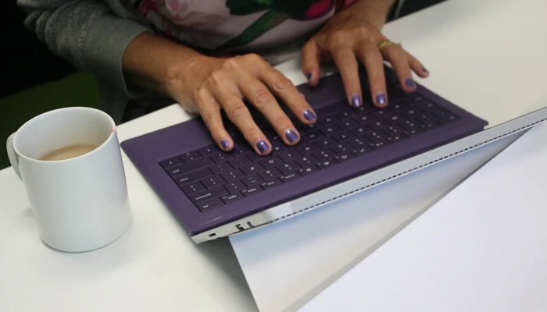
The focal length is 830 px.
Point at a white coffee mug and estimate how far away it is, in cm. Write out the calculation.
Location: (73, 182)
Edge pixels: (50, 111), (95, 247)
Apparent size = sqrt((95 - 50)^2 + (247 - 111)^2) = 143 px
Physical size: about 10.0 cm
Distance from the camera = focal length * physical size / apparent size = 830 * 10.0 / 143 = 58.0 cm
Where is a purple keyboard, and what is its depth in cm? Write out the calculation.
Location: (302, 157)
Edge pixels: (178, 186), (452, 113)
Apparent size = sqrt((452 - 178)^2 + (186 - 113)^2) = 284 px
Physical size: about 22.5 cm
Distance from the camera = focal length * physical size / apparent size = 830 * 22.5 / 284 = 65.8 cm
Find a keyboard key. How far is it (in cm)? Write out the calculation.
Location: (188, 167)
Edge pixels: (167, 172), (211, 160)
Apparent size = sqrt((211 - 167)^2 + (172 - 160)^2) = 46 px
Physical size: about 3.6 cm
Distance from the camera = focal length * physical size / apparent size = 830 * 3.6 / 46 = 65.0 cm
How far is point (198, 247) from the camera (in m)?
0.605
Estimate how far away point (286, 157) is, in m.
0.655
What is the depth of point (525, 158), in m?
0.647
